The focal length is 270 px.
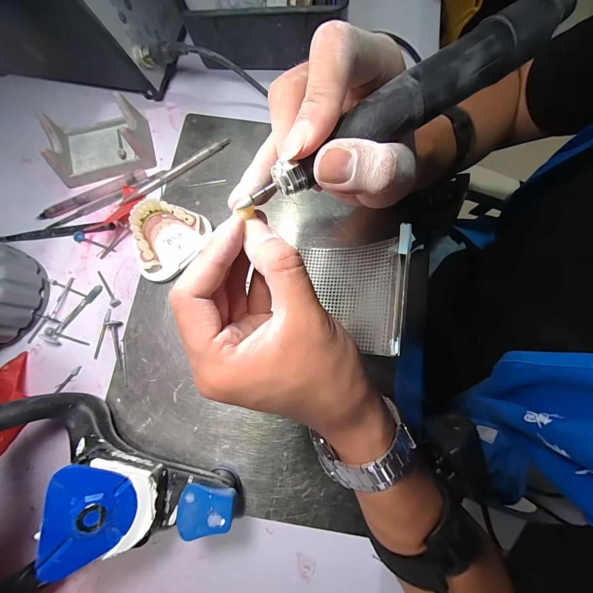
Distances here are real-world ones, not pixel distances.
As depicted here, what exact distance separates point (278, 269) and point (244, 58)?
327mm

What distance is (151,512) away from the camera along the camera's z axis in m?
0.193

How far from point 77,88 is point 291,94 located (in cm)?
36.7

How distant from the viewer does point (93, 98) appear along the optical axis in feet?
1.059

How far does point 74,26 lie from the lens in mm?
248

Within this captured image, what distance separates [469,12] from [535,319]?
463 millimetres

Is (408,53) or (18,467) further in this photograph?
(408,53)

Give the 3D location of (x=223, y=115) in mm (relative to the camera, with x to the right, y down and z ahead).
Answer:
(-87, -214, 314)

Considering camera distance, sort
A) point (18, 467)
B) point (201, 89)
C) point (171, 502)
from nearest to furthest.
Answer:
point (171, 502), point (18, 467), point (201, 89)

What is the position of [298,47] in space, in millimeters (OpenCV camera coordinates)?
(2, -277, 295)

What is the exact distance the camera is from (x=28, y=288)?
24.9 cm

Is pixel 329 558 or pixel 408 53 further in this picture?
pixel 408 53

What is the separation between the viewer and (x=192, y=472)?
0.719 ft

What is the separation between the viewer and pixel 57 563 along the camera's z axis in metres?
0.170

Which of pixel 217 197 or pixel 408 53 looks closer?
pixel 217 197

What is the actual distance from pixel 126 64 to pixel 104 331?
277 mm

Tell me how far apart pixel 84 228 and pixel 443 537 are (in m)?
0.400

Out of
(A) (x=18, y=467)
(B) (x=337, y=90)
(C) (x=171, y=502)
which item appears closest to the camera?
(B) (x=337, y=90)

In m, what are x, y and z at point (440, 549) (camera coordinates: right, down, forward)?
(0.087, 0.154, 0.161)

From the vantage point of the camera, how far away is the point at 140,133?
283 millimetres

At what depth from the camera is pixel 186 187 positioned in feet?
0.964

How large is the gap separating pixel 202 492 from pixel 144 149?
0.330 meters

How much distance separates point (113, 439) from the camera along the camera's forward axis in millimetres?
227
